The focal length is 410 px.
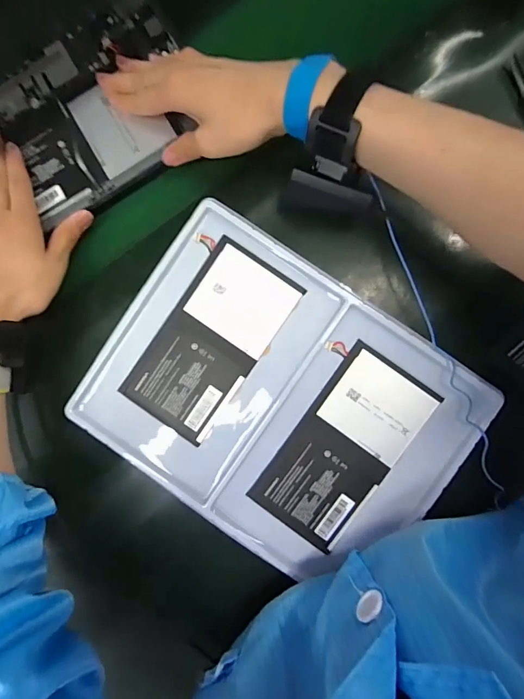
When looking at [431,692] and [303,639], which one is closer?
[431,692]

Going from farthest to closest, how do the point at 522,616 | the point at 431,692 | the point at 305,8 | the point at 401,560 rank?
the point at 305,8 → the point at 401,560 → the point at 522,616 → the point at 431,692

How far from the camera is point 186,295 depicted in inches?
14.66

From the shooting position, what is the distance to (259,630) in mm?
294

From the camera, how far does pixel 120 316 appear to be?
37.4 centimetres

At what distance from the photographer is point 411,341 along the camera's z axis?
1.168 ft

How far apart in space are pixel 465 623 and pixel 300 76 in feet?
1.112

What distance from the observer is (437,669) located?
190 millimetres

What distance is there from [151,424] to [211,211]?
20.1 cm

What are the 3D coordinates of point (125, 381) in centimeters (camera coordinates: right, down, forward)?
(-12.6, 2.9, 37.6)

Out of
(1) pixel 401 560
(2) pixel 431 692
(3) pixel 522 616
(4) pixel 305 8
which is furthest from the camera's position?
(4) pixel 305 8

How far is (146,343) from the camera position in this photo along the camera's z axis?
37.4cm

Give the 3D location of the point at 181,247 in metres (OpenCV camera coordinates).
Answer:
(-0.073, -0.092, 0.369)

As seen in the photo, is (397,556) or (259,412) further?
(259,412)

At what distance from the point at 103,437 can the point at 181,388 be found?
0.084m

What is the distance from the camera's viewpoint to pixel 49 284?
1.121 ft

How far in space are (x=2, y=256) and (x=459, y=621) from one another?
1.297 feet

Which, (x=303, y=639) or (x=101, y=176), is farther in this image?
(x=101, y=176)

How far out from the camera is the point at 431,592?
23.7 centimetres

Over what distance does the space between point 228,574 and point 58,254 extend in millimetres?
324

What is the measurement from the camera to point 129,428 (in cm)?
37.4

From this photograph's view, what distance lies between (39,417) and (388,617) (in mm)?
339

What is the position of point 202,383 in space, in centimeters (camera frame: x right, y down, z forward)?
(-5.4, 3.1, 37.2)
